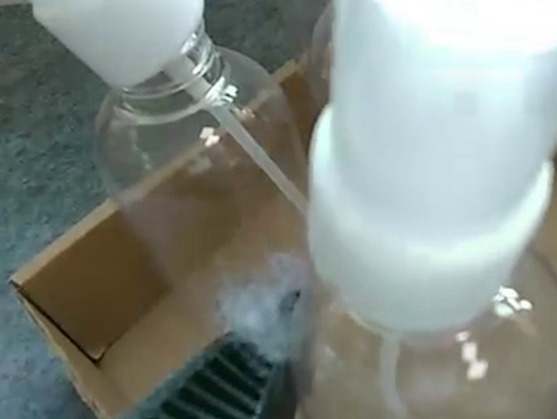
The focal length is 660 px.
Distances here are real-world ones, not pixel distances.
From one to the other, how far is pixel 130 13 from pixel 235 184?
0.138ft

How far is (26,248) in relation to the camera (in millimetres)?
250

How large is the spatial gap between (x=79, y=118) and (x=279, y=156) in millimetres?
180

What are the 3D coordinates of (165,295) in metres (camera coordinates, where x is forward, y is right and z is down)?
(0.214, -0.036, 0.027)

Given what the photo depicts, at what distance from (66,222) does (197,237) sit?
5.10 inches

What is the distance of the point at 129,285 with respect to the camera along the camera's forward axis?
202mm

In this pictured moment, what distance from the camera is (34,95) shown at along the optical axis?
317mm

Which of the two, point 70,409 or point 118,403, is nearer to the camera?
point 118,403

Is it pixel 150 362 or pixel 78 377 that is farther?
pixel 150 362

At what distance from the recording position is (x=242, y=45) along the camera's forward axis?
0.990 ft

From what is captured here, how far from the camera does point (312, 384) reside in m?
0.101

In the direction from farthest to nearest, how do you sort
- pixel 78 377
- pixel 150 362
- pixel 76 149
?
pixel 76 149 > pixel 150 362 > pixel 78 377

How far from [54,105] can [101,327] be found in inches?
5.55

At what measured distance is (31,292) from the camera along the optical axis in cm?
18.2

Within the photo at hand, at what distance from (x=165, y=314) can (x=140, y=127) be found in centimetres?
9.8

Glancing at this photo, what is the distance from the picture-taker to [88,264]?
0.190m

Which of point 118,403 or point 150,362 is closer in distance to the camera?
point 118,403

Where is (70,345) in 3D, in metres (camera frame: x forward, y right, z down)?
(0.188, -0.057, 0.037)

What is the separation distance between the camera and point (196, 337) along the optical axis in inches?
7.92

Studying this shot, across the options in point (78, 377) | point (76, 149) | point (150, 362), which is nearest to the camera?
point (78, 377)

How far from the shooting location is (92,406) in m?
0.148

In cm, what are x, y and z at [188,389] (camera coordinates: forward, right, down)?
(10.0, -1.3, 2.7)

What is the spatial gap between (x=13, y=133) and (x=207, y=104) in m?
0.204
